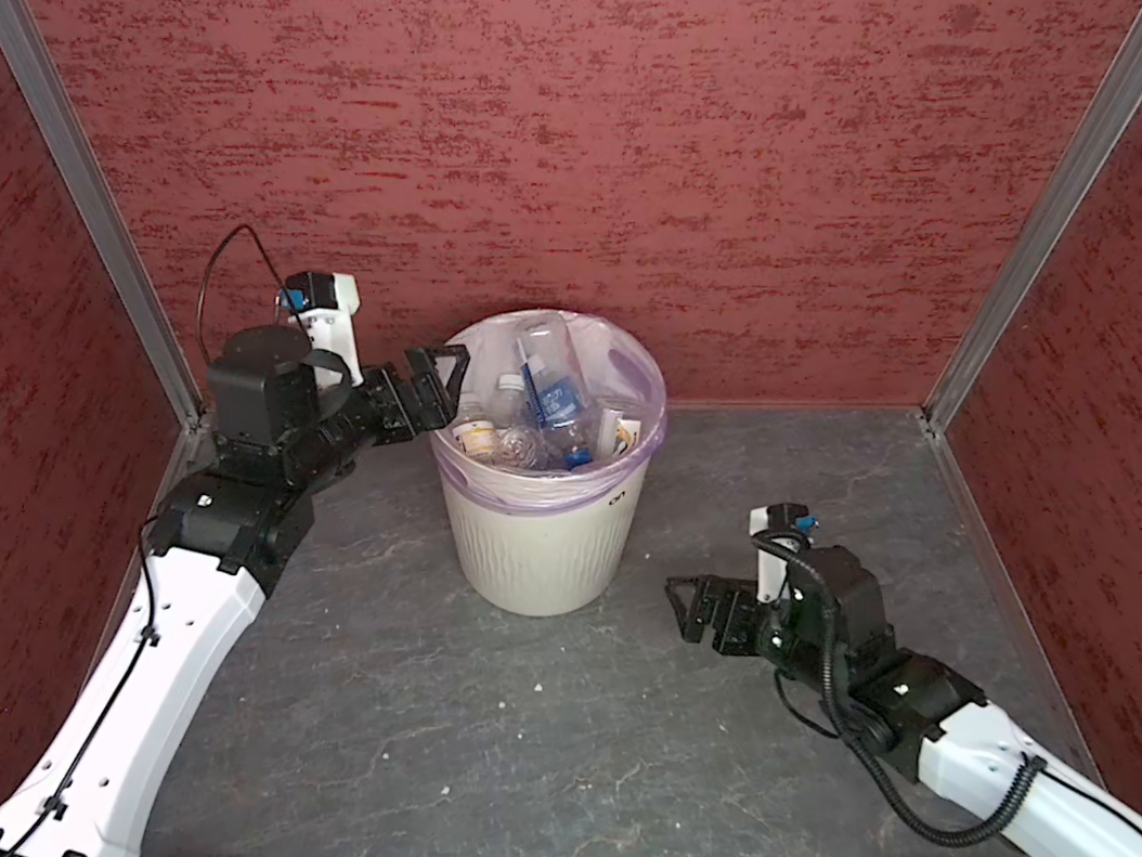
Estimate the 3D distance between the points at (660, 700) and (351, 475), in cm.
49.9
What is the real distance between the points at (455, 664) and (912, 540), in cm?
64.8
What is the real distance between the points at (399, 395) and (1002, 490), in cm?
92.0
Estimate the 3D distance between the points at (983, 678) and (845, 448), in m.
0.384
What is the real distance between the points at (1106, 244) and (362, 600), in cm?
100.5
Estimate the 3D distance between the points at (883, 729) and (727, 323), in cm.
69.5
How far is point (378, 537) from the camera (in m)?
1.084
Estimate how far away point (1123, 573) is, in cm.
89.5
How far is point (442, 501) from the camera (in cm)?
92.8
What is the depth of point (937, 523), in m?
1.105
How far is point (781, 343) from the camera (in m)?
1.171
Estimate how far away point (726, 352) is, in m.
1.184
